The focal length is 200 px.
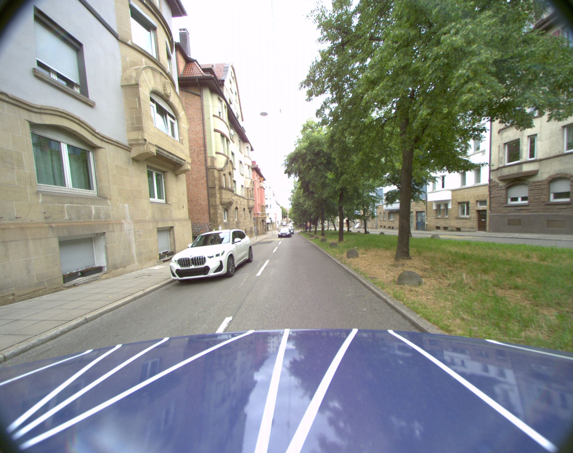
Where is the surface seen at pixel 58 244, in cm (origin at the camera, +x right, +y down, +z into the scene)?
(-670, 47, 588)

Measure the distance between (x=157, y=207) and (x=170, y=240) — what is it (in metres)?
2.03

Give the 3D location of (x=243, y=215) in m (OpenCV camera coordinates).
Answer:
(-5.96, -1.78, 26.91)

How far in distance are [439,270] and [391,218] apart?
35.9 metres

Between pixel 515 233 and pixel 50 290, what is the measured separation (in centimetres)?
2748

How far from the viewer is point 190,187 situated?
695 inches

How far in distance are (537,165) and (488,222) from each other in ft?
18.6

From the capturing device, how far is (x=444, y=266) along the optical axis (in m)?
6.09

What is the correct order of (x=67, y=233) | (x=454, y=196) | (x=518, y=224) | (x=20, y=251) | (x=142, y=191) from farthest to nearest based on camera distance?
(x=454, y=196)
(x=518, y=224)
(x=142, y=191)
(x=67, y=233)
(x=20, y=251)

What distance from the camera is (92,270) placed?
6.92 meters

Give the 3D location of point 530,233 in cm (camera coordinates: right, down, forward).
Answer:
(1872, 34, 1550)

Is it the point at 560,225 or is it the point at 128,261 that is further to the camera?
the point at 560,225

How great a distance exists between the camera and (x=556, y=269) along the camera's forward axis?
5.05m

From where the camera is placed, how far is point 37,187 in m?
5.62

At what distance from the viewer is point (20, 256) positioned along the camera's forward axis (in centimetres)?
480

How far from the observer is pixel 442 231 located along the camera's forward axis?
24.7 m

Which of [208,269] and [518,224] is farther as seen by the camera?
[518,224]

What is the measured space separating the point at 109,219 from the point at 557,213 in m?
26.0

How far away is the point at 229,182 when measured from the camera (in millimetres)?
19581

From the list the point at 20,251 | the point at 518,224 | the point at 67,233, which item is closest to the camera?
the point at 20,251

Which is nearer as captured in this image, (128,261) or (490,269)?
(490,269)

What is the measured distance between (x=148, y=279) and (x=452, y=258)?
11.1 metres

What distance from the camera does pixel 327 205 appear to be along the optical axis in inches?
886
